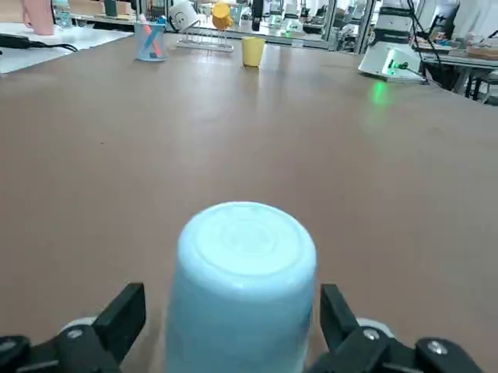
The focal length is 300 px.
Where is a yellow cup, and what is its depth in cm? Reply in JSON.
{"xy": [253, 46], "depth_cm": 97.3}
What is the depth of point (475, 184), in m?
0.387
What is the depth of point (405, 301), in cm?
20.9
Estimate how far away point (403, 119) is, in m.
0.627
